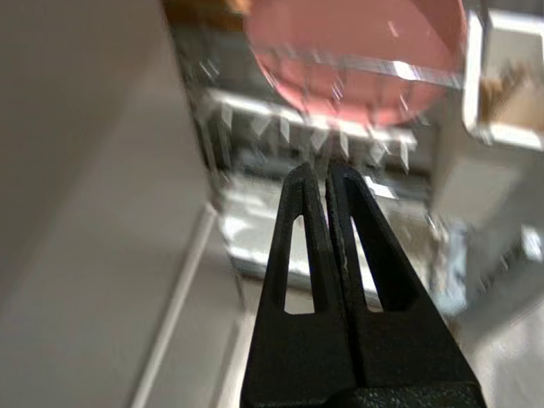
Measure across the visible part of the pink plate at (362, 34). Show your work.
Physical size ≈ 20.2 cm
Endpoints: (246, 34), (465, 34)
Size in pixels = 465 - 246 = 219 px
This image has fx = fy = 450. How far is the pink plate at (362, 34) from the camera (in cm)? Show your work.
Depth = focal length * physical size / size in pixels = 450 * 20.2 / 219 = 41.5 cm
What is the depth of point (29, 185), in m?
0.22
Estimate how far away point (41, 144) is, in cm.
22.4
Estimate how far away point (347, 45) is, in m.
0.45
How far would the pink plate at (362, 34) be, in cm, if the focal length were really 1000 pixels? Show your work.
Depth = focal length * physical size / size in pixels = 1000 * 20.2 / 219 = 92.2 cm
